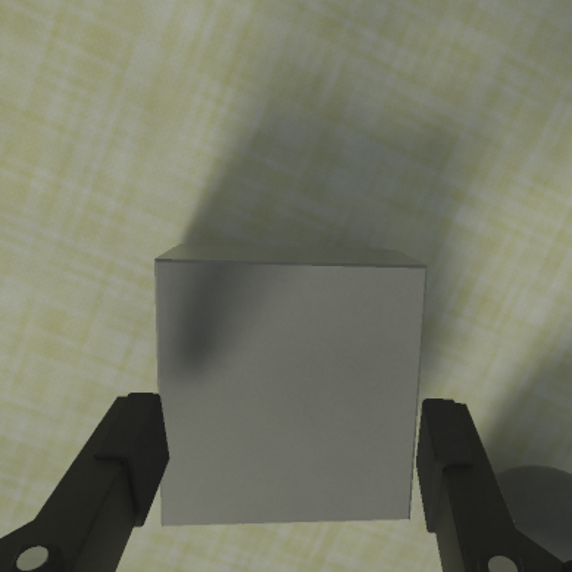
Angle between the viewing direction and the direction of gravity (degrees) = 10
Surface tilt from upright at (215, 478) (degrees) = 90
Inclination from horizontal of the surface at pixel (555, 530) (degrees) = 50
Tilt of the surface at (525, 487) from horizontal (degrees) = 83
